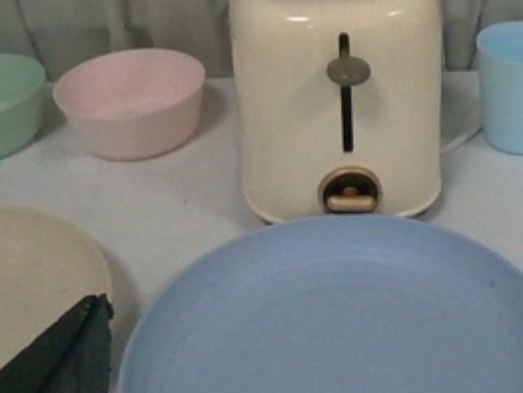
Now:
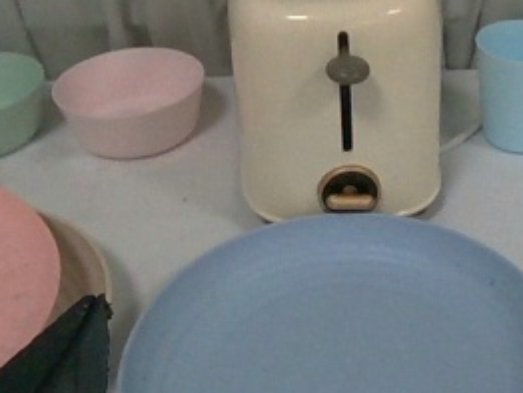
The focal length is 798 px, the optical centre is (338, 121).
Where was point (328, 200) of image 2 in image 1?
[329, 201]
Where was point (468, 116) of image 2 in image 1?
[468, 117]
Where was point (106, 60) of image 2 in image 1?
[107, 62]
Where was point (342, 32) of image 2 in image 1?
[343, 34]
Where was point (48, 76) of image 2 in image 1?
[50, 78]
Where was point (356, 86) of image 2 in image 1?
[356, 88]
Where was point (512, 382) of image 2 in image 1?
[512, 383]
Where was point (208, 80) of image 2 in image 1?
[209, 82]
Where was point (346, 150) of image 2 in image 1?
[347, 151]
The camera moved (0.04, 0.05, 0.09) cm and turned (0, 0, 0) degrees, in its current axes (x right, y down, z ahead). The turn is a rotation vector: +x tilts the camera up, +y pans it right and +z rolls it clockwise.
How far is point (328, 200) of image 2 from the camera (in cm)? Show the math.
Match in image 1: (329, 201)
Lens distortion: small
Without the rotation = (329, 201) rotated by (0, 0, 0) degrees = (329, 201)
Shift in x = 329 - 328 = 1 px, too small to triangulate
Depth by eye ≈ 49.5 cm
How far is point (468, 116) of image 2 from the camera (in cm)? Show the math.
Match in image 1: (468, 117)
Lens distortion: small
Without the rotation = (468, 117) rotated by (0, 0, 0) degrees = (468, 117)
Shift in y = 117 - 116 = 1 px, too small to triangulate
Depth by eye ≈ 64.9 cm
